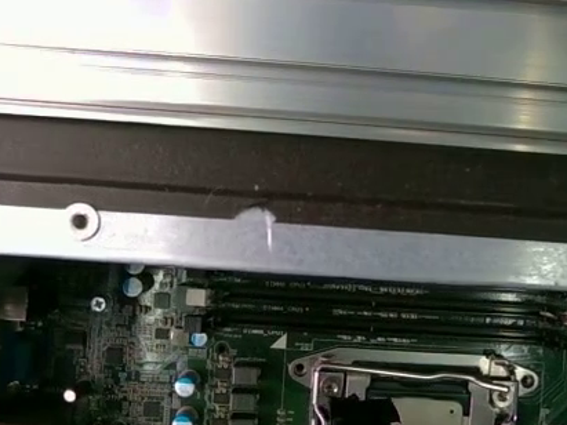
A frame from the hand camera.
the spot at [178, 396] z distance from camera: 0.222 meters
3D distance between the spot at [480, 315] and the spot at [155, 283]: 0.132 meters
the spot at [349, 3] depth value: 0.247 meters
